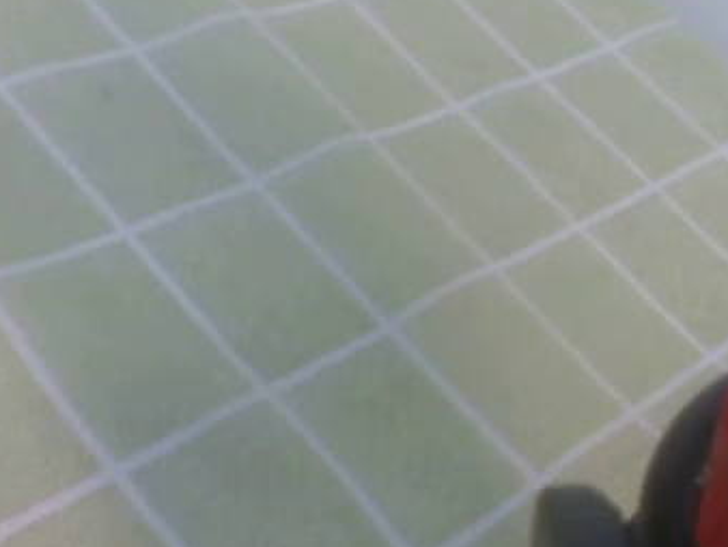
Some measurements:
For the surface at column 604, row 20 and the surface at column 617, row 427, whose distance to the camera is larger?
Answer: The surface at column 604, row 20
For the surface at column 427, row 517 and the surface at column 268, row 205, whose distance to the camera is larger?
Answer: The surface at column 268, row 205
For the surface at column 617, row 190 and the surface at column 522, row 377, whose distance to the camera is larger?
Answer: The surface at column 617, row 190
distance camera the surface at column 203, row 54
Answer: 32.4 cm
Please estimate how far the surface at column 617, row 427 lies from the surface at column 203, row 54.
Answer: 13.5 cm
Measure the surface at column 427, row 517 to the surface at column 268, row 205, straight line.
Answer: 8.4 cm
